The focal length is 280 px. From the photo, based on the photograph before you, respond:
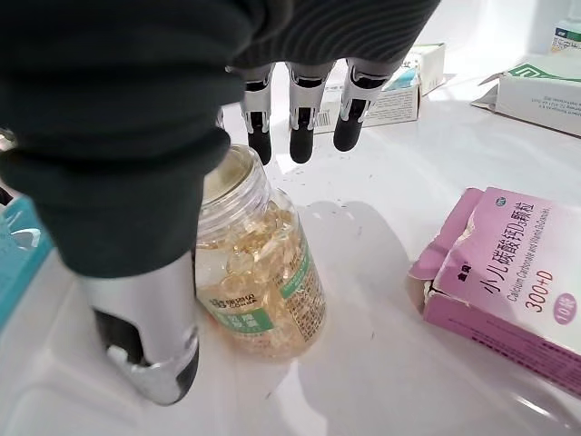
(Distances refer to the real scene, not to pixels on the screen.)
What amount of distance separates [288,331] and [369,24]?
122 millimetres

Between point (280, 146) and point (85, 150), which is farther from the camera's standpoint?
point (280, 146)

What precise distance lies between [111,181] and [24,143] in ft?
0.04

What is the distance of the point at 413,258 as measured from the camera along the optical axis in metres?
0.17

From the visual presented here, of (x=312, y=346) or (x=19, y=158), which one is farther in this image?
(x=312, y=346)

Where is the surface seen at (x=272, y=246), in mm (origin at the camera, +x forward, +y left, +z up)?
(109, 5, -10)

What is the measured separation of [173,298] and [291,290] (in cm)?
6.3

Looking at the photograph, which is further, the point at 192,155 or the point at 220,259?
the point at 220,259

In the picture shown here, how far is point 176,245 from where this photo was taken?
0.06m

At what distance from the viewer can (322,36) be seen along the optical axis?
0.263 ft

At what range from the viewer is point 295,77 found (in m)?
0.12

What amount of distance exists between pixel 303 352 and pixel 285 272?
60mm

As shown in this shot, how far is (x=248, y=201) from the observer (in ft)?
0.32

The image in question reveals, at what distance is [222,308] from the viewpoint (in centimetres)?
11.5

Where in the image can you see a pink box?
[508,281]

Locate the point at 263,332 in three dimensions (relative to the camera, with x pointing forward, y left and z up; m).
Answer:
(0.128, 0.010, -0.052)

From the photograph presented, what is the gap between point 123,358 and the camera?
6.9 centimetres

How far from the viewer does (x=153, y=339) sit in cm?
6.9
